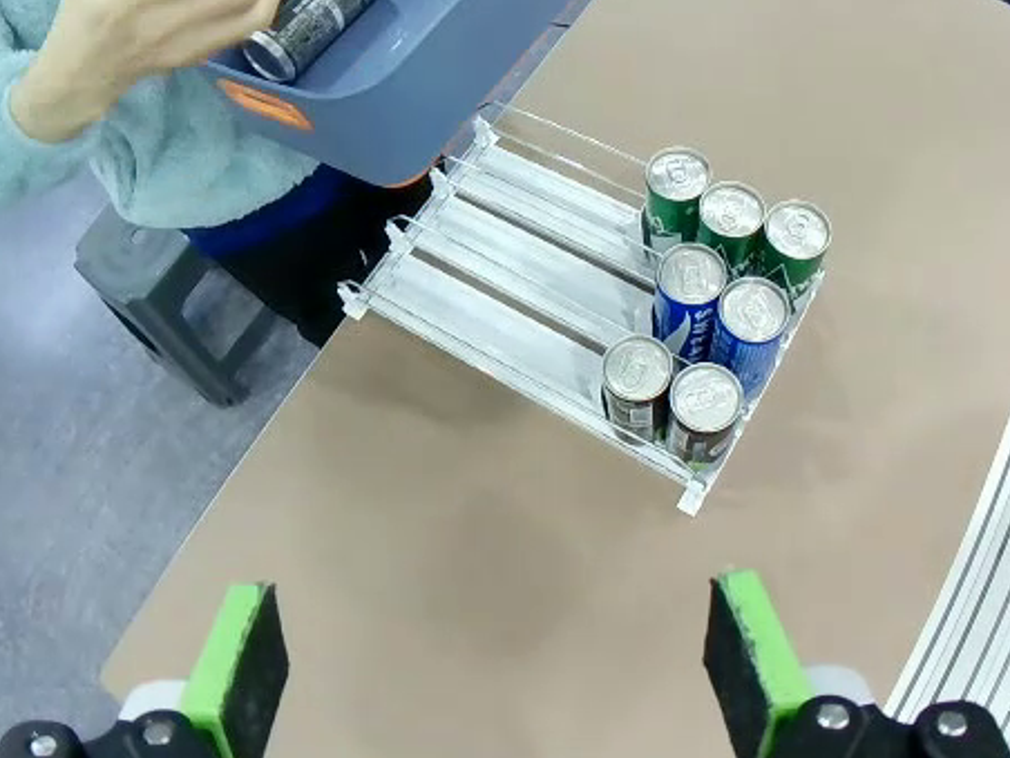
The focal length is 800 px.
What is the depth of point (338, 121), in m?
0.495
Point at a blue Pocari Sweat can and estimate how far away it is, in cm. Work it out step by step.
Location: (689, 273)
Edge pixels: (656, 298), (716, 305)
Size in the image = √((716 - 656)² + (305 - 298)²) = 60 px
Physical size ≈ 4.5 cm
Depth = focal length · physical size / size in the image = 800 · 4.5 / 60 = 60.0 cm
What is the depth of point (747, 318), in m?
0.552
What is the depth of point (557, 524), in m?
0.657
